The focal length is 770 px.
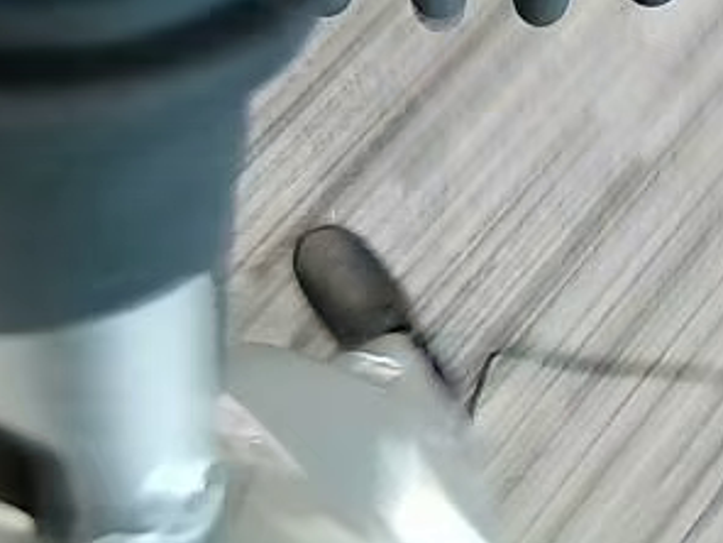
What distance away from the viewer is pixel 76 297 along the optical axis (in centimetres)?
7.9

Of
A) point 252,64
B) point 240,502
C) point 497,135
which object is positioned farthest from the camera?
point 497,135

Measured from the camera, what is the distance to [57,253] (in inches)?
2.92

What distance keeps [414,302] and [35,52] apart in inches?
21.88

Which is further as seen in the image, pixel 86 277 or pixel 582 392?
pixel 582 392

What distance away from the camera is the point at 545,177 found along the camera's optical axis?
1.996ft

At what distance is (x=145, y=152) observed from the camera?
0.231 feet

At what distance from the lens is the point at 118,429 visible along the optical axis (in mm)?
94

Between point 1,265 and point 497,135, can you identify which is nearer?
point 1,265

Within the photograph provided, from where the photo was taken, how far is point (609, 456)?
632mm

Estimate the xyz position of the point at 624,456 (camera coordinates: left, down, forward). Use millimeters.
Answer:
(-217, 152, 633)

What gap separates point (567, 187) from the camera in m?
0.610

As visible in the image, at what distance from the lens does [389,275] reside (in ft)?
1.974

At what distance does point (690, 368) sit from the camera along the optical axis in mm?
629

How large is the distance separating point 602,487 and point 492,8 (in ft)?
1.319

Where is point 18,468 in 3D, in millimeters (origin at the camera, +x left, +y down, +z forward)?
(38, 21, 97)

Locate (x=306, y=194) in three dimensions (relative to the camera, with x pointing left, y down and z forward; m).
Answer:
(0.041, -0.060, 0.595)

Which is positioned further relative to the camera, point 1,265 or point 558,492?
point 558,492

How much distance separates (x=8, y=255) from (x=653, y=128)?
614mm

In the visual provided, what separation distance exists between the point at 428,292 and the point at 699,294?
23.3 centimetres

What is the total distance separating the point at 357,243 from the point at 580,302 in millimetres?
188

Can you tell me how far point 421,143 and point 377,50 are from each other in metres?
0.080

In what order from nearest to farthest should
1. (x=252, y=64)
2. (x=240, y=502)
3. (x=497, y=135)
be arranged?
(x=252, y=64)
(x=240, y=502)
(x=497, y=135)
